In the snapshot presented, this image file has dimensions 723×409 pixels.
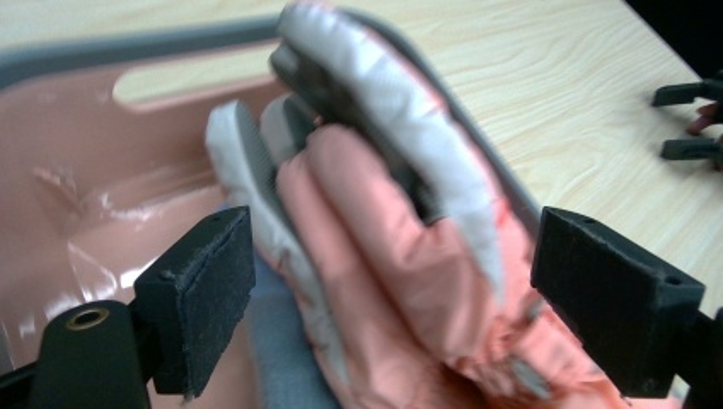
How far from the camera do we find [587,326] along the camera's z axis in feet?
0.260

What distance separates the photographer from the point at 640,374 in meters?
0.067

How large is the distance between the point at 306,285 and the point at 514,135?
260 millimetres

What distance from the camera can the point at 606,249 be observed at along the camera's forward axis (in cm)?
7.5

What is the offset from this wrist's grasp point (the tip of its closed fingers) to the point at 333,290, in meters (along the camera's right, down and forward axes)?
(-0.021, 0.027, 0.035)

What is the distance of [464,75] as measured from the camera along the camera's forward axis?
352mm

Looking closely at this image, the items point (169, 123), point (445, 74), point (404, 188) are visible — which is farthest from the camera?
point (445, 74)

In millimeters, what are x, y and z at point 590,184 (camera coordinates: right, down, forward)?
(212, -18, 340)

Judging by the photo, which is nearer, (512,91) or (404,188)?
(404,188)

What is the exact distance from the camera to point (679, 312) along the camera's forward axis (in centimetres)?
6.4

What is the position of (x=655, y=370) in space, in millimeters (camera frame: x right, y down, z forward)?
(54, 30, 67)

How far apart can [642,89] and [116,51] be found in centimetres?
54.9

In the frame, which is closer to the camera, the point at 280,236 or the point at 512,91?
the point at 280,236

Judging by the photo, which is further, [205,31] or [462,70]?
[462,70]

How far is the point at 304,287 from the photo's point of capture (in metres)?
0.157

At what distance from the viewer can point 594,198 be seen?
1.092ft

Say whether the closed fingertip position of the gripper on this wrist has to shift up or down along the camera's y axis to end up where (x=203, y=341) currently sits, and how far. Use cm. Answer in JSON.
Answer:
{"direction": "down", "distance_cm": 1.9}

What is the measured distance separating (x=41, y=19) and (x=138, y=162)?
13.6 centimetres

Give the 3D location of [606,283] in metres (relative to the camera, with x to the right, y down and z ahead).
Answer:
(0.050, 0.016, 0.074)

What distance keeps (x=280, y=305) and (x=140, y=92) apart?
166mm

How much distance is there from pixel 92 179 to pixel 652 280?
0.753 feet

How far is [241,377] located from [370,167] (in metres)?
0.133

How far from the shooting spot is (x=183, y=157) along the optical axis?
0.703 feet

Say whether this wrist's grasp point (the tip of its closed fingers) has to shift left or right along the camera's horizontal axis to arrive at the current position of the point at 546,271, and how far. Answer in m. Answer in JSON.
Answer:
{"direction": "right", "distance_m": 0.036}

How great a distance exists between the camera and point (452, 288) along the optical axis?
0.124 meters

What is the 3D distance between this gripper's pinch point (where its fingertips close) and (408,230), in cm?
2.0

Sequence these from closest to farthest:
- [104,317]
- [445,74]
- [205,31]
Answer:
[104,317], [205,31], [445,74]
